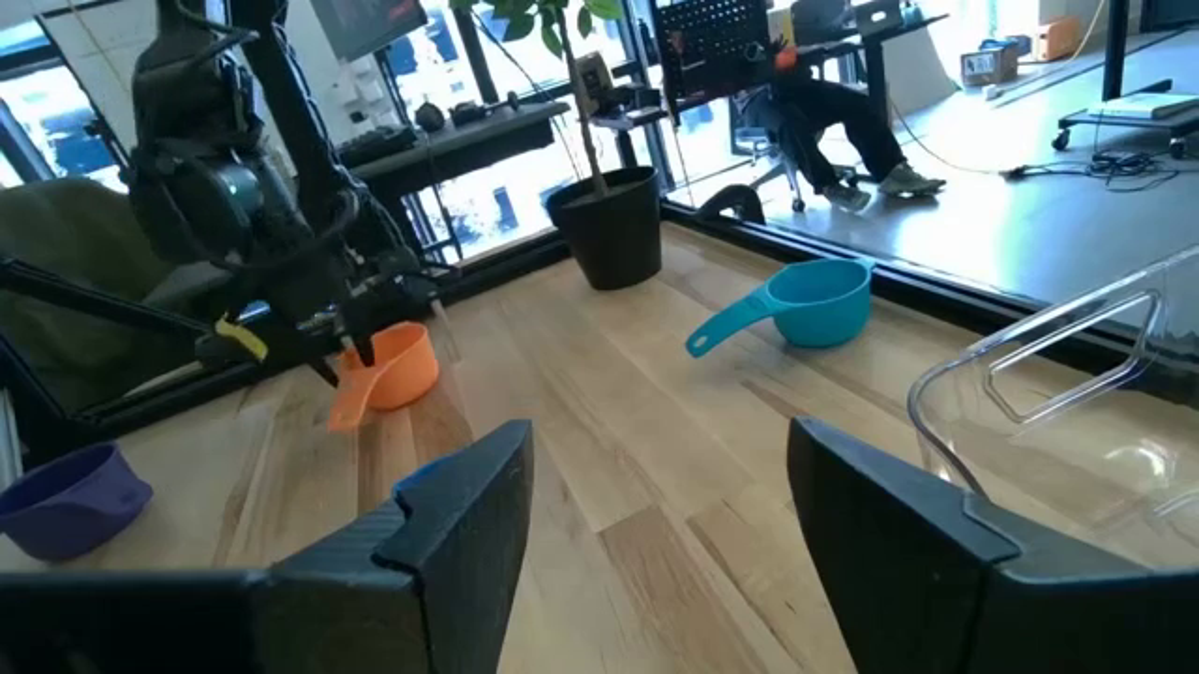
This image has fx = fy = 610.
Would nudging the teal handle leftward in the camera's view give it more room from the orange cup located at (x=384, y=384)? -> no
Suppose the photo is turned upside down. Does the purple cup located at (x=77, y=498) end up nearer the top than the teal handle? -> yes
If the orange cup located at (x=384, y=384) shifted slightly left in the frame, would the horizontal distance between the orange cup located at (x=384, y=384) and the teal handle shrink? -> no
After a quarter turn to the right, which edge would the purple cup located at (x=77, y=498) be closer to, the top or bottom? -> top
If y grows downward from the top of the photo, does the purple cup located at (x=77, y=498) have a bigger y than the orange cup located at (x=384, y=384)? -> yes
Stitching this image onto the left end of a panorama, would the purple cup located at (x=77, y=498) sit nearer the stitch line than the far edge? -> no
